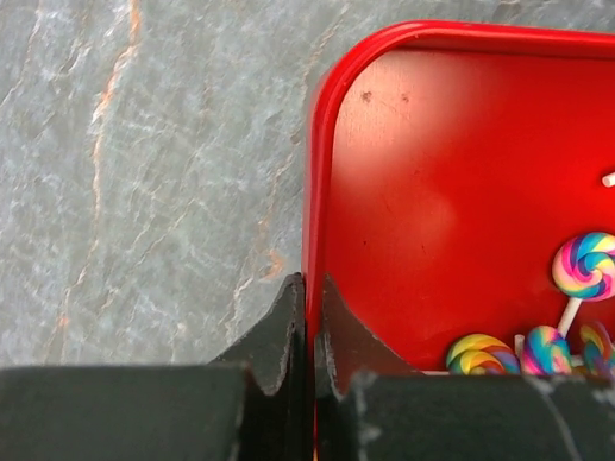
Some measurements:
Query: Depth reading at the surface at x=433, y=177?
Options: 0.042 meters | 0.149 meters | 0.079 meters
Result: 0.149 meters
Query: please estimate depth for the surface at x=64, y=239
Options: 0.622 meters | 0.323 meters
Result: 0.323 meters
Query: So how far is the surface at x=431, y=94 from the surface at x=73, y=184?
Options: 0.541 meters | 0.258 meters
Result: 0.258 meters
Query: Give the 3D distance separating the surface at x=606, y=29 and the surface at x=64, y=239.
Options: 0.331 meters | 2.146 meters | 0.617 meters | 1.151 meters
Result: 0.331 meters
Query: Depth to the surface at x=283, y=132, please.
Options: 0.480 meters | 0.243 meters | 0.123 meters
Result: 0.243 meters
